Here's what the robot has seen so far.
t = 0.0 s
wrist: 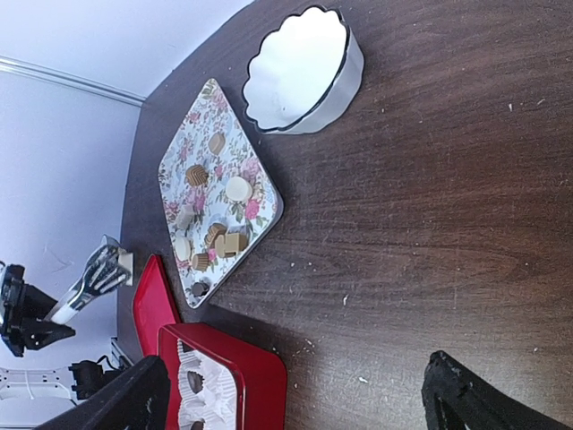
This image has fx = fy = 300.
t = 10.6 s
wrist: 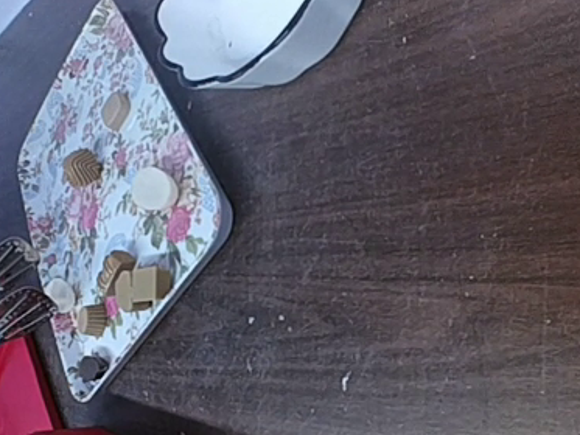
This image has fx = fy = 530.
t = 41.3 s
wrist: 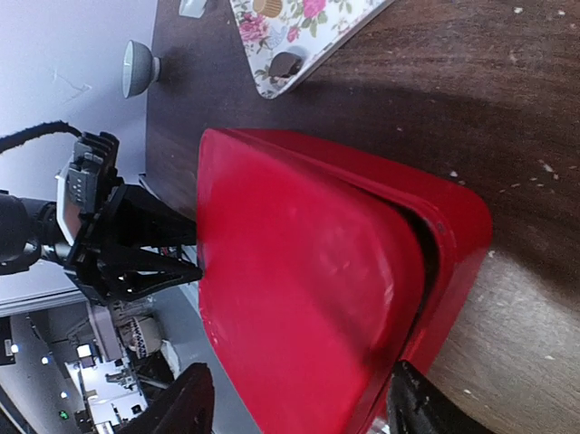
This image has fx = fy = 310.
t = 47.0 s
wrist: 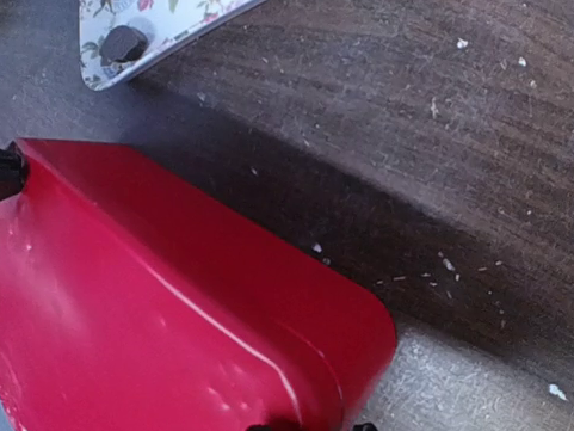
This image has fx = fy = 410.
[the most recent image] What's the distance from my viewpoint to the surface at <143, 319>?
4.2 inches
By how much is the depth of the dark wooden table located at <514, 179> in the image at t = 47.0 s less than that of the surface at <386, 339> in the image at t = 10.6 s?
4.2 inches
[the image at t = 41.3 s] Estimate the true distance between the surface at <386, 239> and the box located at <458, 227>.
1.3 inches
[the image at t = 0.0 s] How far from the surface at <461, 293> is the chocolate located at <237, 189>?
9.9 inches
